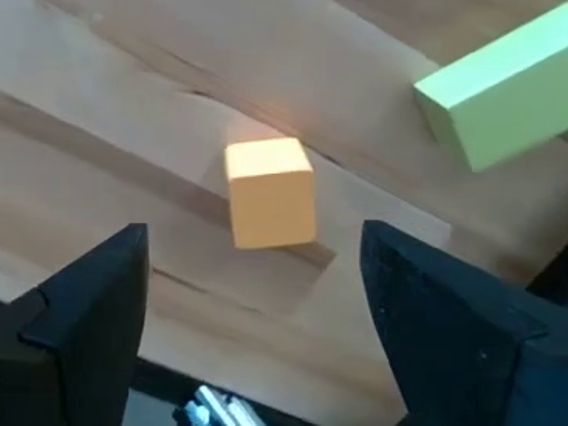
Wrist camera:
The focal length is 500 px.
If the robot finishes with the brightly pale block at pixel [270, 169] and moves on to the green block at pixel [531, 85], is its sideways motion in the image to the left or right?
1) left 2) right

2)

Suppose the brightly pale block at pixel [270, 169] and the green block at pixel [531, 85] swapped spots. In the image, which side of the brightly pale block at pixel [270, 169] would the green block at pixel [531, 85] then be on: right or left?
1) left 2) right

1)

